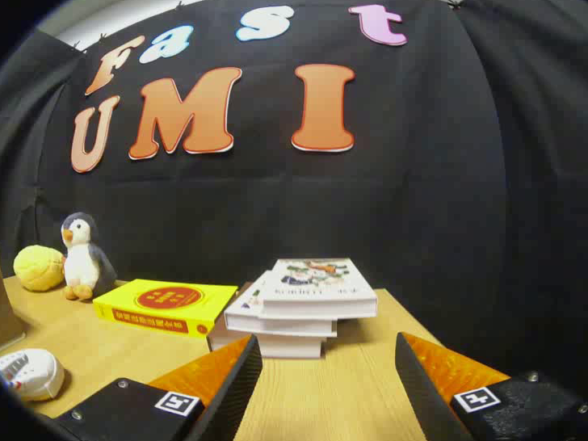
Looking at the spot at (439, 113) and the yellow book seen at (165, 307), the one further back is the spot at (439, 113).
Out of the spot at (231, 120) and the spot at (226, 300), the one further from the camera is the spot at (231, 120).
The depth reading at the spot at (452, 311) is 24.1 in.
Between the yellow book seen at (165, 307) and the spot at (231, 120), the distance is 21.8 in.
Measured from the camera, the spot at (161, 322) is 14.0 in away.
